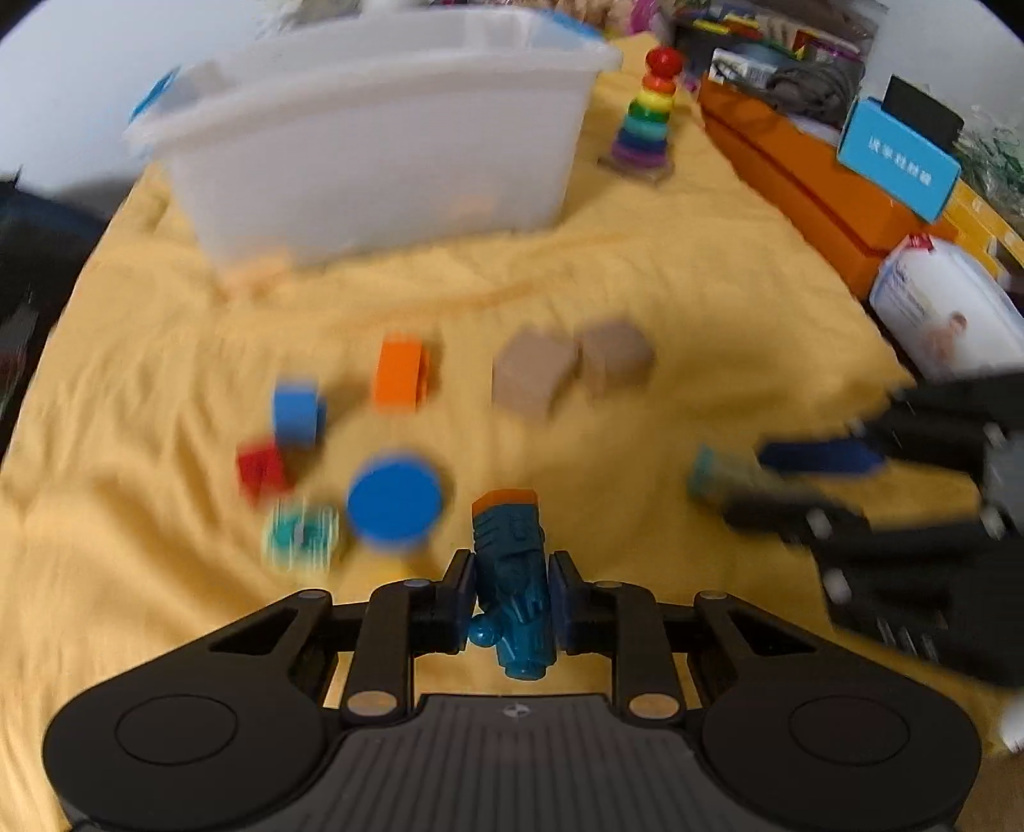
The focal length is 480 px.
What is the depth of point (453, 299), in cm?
24.4
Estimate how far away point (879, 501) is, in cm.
19.3
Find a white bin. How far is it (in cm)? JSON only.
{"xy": [357, 134], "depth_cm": 18.9}
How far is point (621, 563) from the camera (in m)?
0.176
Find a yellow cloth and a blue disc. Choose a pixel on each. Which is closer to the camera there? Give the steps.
Yellow cloth: pixel (129, 536), depth ≈ 15.7 cm
Blue disc: pixel (396, 495), depth ≈ 18.2 cm
Depths: 15.7 < 18.2
Closer to the camera: yellow cloth
